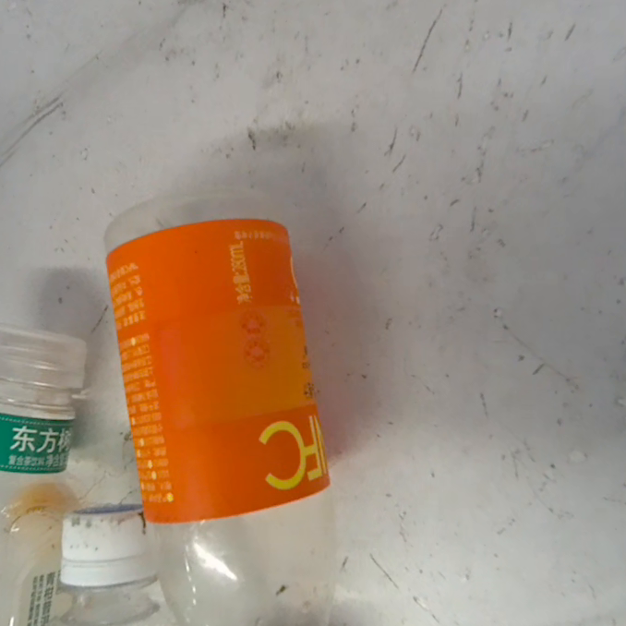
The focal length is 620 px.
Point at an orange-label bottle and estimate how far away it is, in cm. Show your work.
Position in the image: (210, 331)
Edges: (192, 225), (240, 513)
Size in pixels = sqrt((240 - 192)**2 + (513 - 225)**2) = 292 px
True size ~ 7.5 cm
Distance from the camera = focal length * true size / size in pixels = 620 * 7.5 / 292 = 15.9 cm
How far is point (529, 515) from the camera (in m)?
0.188
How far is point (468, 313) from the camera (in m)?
0.198
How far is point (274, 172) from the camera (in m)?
0.229
